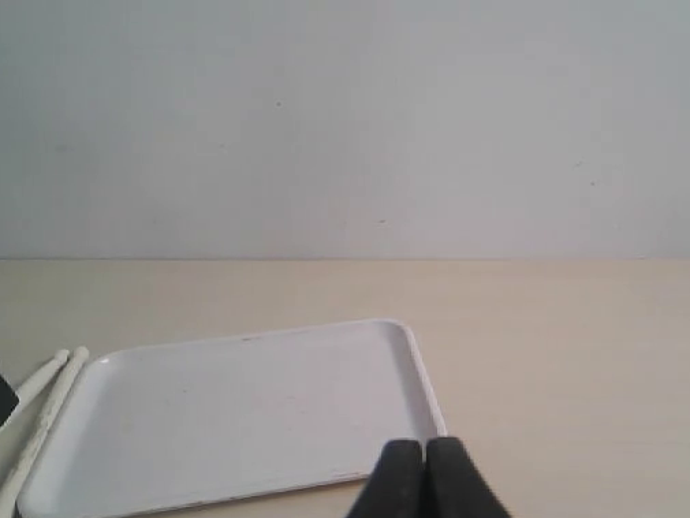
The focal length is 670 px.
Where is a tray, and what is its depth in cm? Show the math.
Position in the image: (239, 412)
Endpoints: (46, 445), (429, 386)
Size in the image = sqrt((429 - 46)^2 + (445 - 386)^2) = 388 px
Physical size ≈ 26.6 cm
Depth = focal length * physical size / size in the image = 670 * 26.6 / 388 = 45.9 cm
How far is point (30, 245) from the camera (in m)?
0.765
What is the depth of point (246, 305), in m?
0.633
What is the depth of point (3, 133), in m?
0.698
